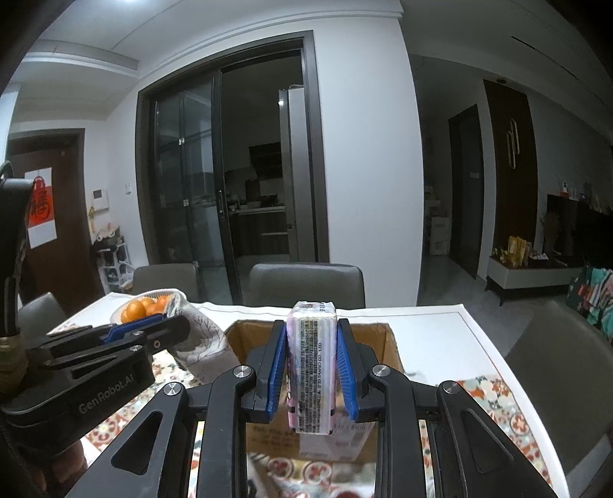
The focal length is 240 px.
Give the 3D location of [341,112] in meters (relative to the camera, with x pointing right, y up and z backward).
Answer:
(0.182, 0.883, -1.161)

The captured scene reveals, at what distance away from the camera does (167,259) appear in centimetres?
182.4

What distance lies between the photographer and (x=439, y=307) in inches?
23.48

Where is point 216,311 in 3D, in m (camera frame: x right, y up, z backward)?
(-0.285, -0.146, -0.675)

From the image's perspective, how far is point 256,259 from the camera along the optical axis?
3.335m

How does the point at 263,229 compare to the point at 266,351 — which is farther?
the point at 263,229

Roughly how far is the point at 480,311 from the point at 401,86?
1916mm

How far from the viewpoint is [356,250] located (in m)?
1.417

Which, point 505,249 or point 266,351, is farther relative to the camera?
point 505,249

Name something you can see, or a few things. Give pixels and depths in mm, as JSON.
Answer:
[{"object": "pink tissue pack", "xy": [312, 364], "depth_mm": 107}]

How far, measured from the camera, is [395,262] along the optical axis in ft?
4.589

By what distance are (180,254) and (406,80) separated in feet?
6.922

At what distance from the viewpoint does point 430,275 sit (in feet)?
8.476

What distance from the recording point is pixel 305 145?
137.4 cm

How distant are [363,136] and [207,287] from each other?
5.298 ft

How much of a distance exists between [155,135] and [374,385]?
7.231 ft

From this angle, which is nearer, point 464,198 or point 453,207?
point 464,198

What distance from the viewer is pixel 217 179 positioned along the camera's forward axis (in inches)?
58.80
